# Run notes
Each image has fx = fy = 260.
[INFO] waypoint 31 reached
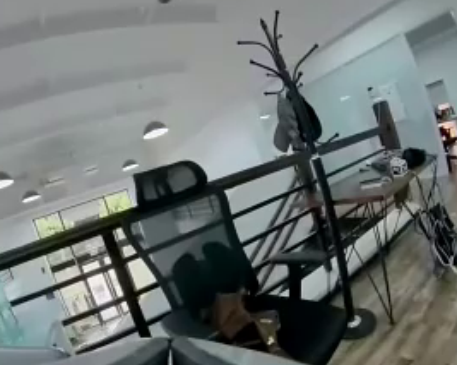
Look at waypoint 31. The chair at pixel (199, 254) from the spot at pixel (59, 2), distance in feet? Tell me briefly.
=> That's roughly 11.3 feet.
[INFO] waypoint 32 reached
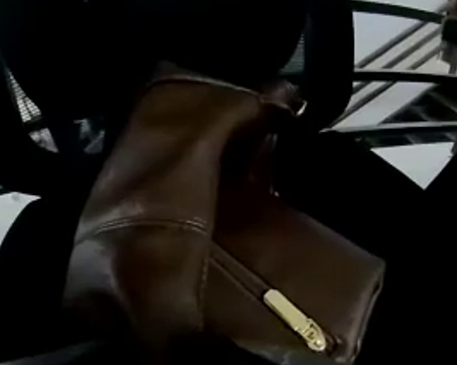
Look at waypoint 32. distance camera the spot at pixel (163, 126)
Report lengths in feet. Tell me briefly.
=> About 0.5 feet.
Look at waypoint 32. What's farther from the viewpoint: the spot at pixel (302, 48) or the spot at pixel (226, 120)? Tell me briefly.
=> The spot at pixel (302, 48) is further away.
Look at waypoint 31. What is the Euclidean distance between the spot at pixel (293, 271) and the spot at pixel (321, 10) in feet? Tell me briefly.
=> Close to 10.4 feet.
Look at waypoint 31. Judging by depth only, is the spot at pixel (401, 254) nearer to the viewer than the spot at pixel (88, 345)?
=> no
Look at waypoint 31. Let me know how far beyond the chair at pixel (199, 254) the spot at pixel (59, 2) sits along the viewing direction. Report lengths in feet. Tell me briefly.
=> By about 4.5 feet.
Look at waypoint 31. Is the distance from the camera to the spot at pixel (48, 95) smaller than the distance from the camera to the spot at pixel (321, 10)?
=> no
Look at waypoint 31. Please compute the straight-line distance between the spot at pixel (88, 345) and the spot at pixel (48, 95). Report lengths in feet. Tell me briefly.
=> About 14.2 feet apart.
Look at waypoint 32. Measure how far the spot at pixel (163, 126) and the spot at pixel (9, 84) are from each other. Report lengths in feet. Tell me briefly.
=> Approximately 0.6 feet.
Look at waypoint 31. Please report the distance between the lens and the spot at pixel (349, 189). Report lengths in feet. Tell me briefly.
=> 4.7 feet.
